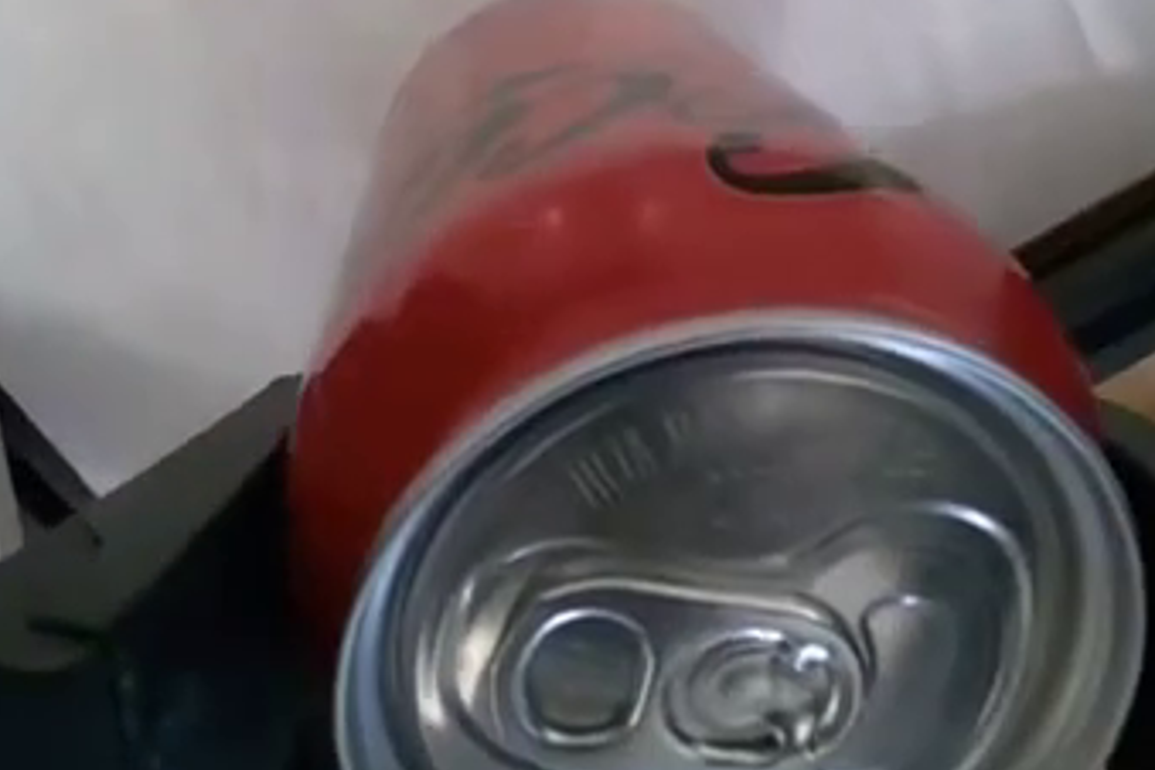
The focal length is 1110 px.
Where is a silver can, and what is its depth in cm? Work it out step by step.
Position in the image: (744, 635)
Edges: (362, 587), (1139, 587)
Span in pixels = 1139 - 362 = 777 px
True span ~ 5.2 cm
Depth = focal length * true span / span in pixels = 1110 * 5.2 / 777 = 7.4 cm
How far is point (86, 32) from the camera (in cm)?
17.6
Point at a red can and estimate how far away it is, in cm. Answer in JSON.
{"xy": [621, 195], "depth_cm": 7.4}
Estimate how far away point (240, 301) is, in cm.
19.3
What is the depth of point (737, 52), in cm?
18.3
